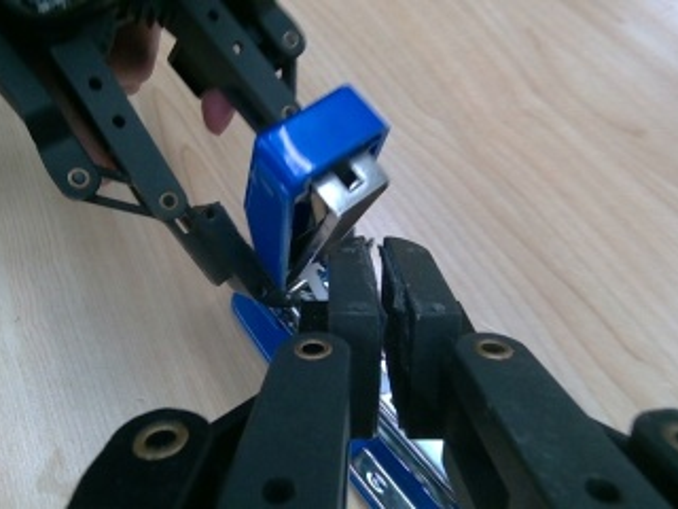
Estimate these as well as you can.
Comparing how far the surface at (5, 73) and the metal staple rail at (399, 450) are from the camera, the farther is the metal staple rail at (399, 450).
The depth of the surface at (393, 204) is nine inches.
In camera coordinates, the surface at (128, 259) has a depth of nine inches.
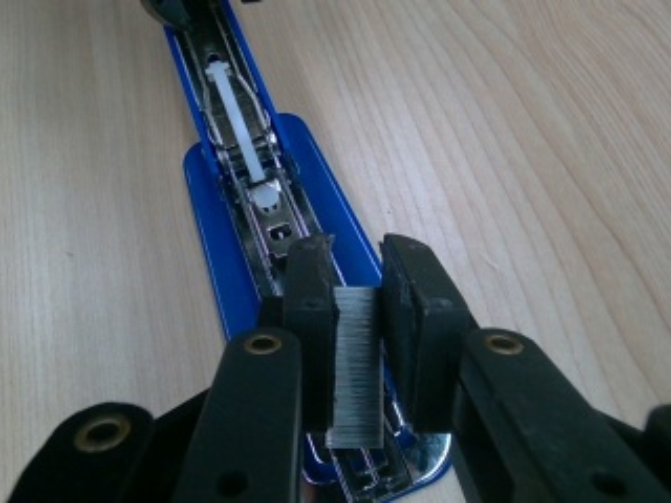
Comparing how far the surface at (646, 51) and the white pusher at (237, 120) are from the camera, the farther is the surface at (646, 51).
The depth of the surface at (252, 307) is five inches.
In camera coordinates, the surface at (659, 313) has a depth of six inches.
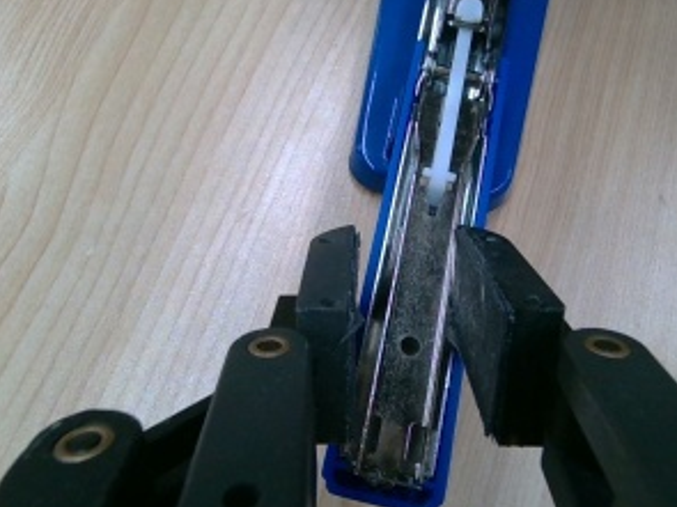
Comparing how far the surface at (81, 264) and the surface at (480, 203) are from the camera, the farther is the surface at (81, 264).
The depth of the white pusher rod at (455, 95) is five inches.
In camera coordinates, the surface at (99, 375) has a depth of five inches.
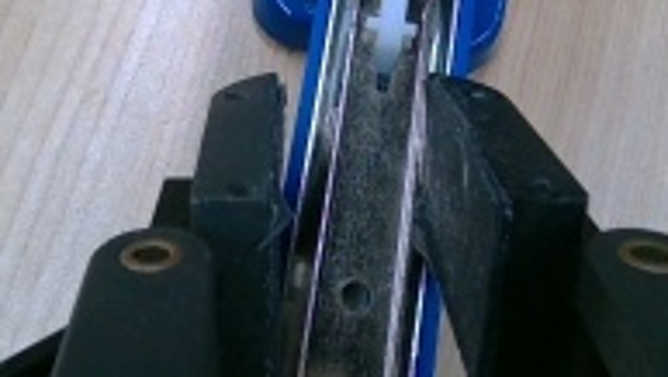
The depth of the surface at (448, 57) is five inches.
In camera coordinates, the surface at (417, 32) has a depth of five inches.
